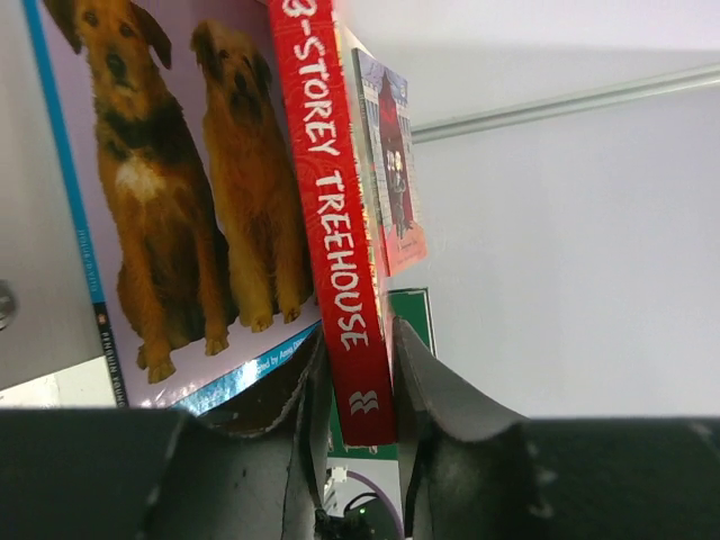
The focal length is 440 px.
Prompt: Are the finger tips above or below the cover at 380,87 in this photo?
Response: Below.

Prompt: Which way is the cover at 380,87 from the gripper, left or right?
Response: Right.

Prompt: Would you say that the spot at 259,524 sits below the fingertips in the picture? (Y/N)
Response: Y.

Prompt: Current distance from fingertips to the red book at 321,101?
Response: Around 2.9 inches.

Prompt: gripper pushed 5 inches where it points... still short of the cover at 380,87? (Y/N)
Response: Y.

